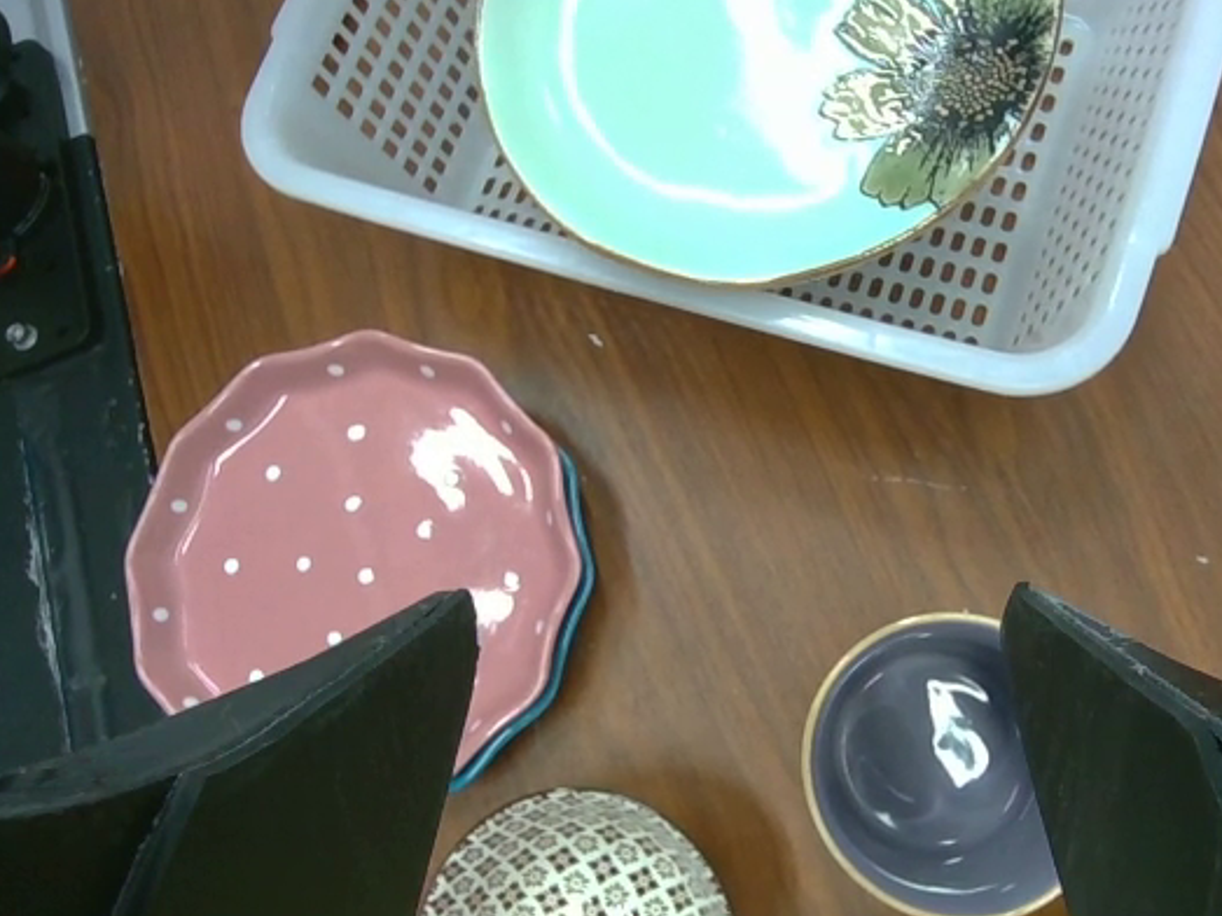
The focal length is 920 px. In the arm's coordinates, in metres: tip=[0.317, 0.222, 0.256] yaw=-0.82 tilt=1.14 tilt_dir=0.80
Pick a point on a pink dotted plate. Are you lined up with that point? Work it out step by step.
Pink dotted plate: pixel (360, 477)
Going straight down, the gripper lands at: (814, 693)
Gap right in the image: about -0.193 m
Gap up in the image: about 0.092 m
Image right, in the arm's axes = (cos(yaw), sin(yaw)) = (cos(-0.82), sin(-0.82)) = (0.682, -0.731)
Image up, in the arm's axes = (-sin(yaw), cos(yaw)) = (0.731, 0.682)
Move = gap right * image right + gap up * image up = -0.193 * (0.682, -0.731) + 0.092 * (0.731, 0.682) = (-0.064, 0.204) m
Target = tip + move = (0.317, 0.222) + (-0.064, 0.204) = (0.253, 0.426) m
Length of the move = sqrt((-0.064)^2 + 0.204^2) = 0.214 m
Lined up (within 0.02 m)? 0.214 >= 0.02, so no
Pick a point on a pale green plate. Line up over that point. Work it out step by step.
Pale green plate: pixel (739, 103)
Going straight down, the gripper lands at: (814, 693)
Gap right in the image: about -0.016 m
Gap up in the image: about 0.195 m
Image right, in the arm's axes = (cos(yaw), sin(yaw)) = (cos(-0.82), sin(-0.82)) = (0.682, -0.731)
Image up, in the arm's axes = (-sin(yaw), cos(yaw)) = (0.731, 0.682)
Move = gap right * image right + gap up * image up = -0.016 * (0.682, -0.731) + 0.195 * (0.731, 0.682) = (0.132, 0.145) m
Target = tip + move = (0.317, 0.222) + (0.132, 0.145) = (0.449, 0.367) m
Length of the move = sqrt(0.132^2 + 0.145^2) = 0.196 m
Lined up before the move (within 0.02 m)? 0.196 >= 0.02, so no
